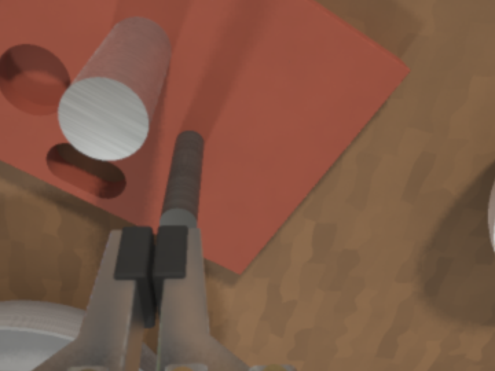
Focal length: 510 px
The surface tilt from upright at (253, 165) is 90°.
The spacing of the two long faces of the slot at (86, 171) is 2.0 centimetres.
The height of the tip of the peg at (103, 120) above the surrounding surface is 6.8 centimetres.
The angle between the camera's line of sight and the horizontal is 59°.
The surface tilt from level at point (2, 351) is 0°.
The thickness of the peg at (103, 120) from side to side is 2.5 centimetres.
